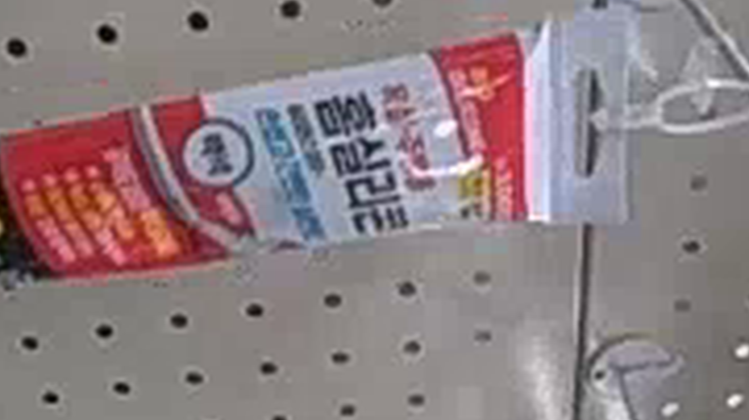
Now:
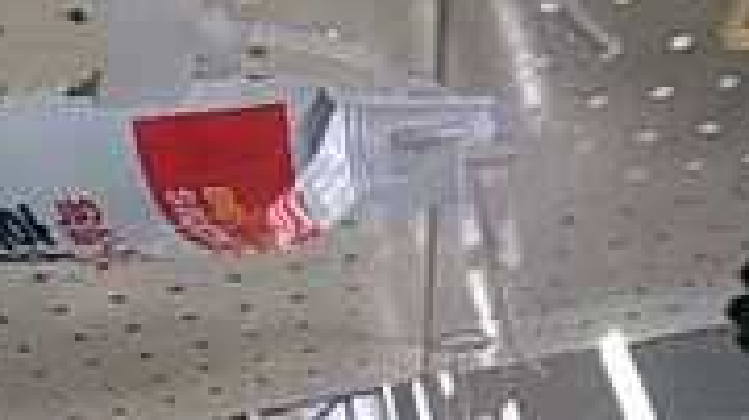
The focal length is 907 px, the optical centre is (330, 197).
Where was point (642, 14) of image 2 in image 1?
out of view
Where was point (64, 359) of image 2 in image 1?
out of view
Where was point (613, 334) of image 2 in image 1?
out of view
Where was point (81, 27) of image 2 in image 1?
out of view
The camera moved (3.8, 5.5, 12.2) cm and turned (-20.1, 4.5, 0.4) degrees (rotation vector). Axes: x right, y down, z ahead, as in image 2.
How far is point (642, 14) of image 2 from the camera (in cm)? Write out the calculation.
Same point in image 1: out of view, so can't triangulate
Estimated depth ≈ 34.5 cm
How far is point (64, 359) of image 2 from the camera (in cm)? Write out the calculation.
Same point in image 1: out of view, so can't triangulate
Estimated depth ≈ 47.5 cm
